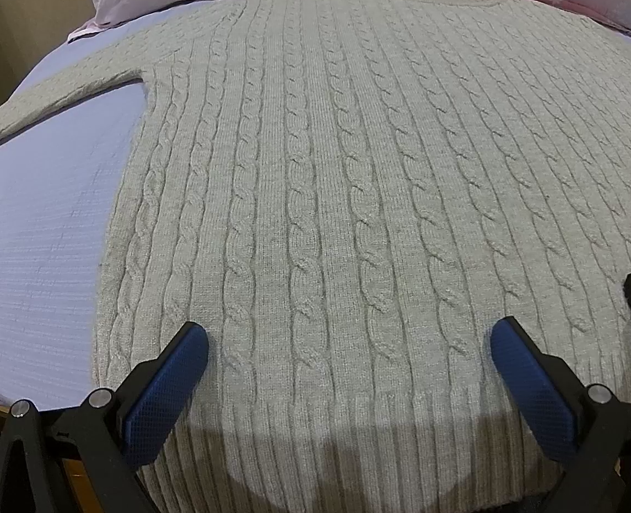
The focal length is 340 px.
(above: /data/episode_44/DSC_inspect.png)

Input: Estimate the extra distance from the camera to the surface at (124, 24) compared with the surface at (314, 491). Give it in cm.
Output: 22.6 centimetres
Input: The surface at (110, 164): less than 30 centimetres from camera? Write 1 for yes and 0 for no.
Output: 1
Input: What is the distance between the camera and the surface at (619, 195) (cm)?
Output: 12.0 centimetres
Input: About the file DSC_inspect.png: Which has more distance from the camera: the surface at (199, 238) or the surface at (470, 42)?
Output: The surface at (470, 42)
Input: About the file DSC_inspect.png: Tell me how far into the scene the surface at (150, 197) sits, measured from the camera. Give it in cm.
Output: 14.2 centimetres
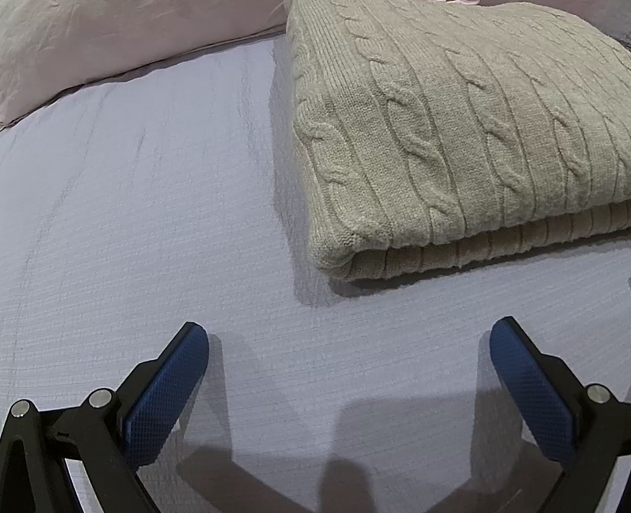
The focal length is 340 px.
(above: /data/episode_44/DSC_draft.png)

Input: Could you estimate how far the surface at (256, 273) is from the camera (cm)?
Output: 13.5 centimetres
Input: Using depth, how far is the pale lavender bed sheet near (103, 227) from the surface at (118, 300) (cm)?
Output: 4.7 centimetres
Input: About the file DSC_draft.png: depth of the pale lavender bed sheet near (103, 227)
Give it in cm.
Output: 15.3 centimetres
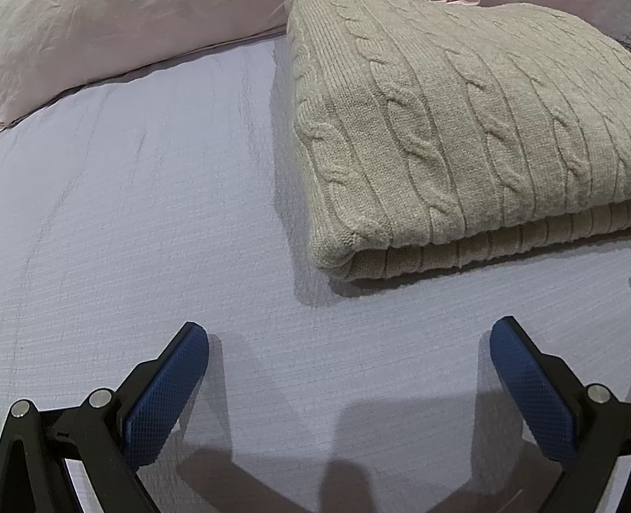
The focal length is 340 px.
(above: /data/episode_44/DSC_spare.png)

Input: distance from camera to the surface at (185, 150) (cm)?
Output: 17.7 centimetres
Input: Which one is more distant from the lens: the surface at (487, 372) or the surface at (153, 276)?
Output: The surface at (153, 276)
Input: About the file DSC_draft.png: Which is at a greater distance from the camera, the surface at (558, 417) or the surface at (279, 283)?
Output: The surface at (279, 283)
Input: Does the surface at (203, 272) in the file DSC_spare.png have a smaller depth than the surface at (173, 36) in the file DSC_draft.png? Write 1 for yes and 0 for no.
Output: 1
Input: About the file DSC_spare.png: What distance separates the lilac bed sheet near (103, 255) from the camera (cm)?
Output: 14.4 centimetres
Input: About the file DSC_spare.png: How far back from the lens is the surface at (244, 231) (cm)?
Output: 14.6 centimetres
